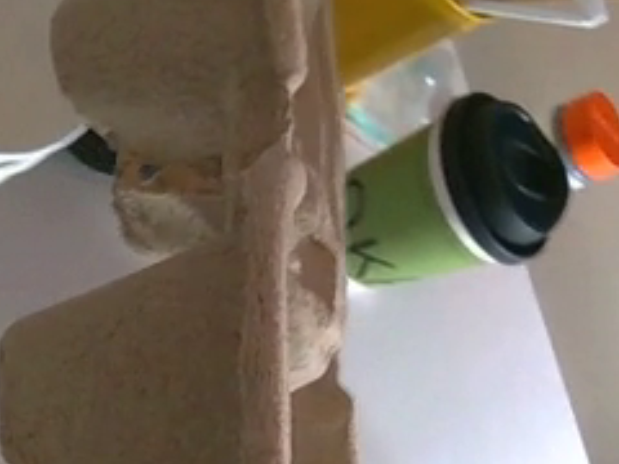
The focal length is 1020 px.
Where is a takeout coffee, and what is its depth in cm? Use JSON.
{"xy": [455, 210], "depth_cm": 48.9}
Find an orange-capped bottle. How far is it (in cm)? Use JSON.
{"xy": [591, 135], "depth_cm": 61.5}
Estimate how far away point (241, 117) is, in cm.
14.9
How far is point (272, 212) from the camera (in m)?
0.121
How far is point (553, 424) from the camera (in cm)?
71.3
